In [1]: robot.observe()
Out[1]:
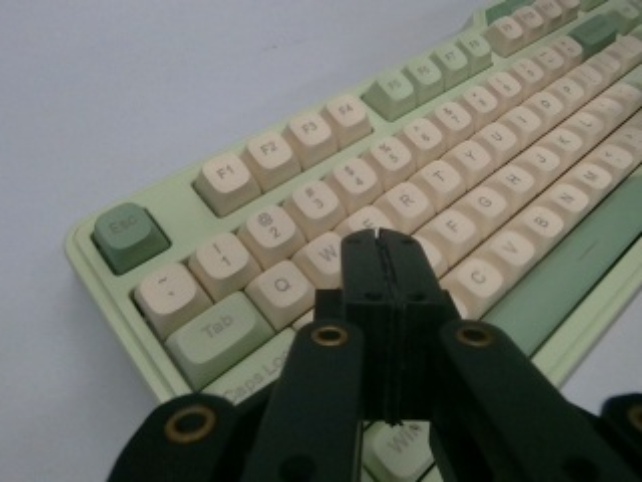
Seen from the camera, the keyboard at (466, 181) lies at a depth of 7 inches.
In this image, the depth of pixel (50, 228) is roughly 7 inches.
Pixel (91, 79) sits 10 inches from the camera.
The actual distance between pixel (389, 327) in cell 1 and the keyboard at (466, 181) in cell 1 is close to 5 inches.
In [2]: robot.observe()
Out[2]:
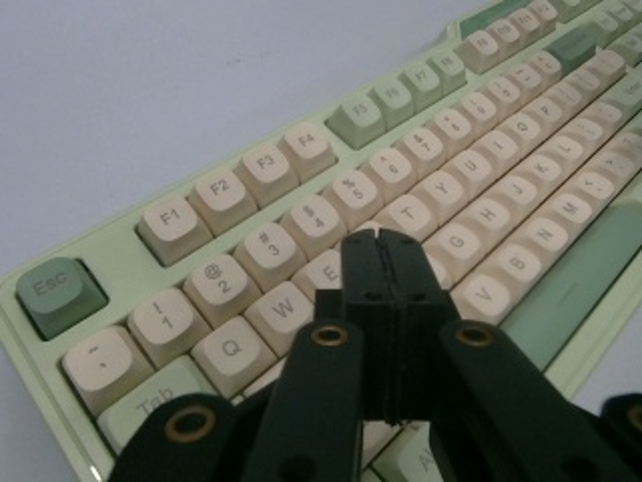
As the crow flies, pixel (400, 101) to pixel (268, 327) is 4 inches.
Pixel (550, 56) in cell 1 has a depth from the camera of 8 inches.
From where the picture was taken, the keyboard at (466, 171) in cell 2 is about 7 inches away.
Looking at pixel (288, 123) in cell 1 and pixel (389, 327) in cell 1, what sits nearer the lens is pixel (389, 327) in cell 1.
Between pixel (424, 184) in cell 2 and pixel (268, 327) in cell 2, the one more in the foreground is pixel (268, 327) in cell 2.
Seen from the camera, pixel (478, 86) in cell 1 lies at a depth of 8 inches.
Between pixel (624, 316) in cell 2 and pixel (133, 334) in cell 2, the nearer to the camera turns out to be pixel (133, 334) in cell 2.
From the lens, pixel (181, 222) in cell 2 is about 5 inches away.
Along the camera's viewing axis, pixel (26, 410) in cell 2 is 6 inches out.
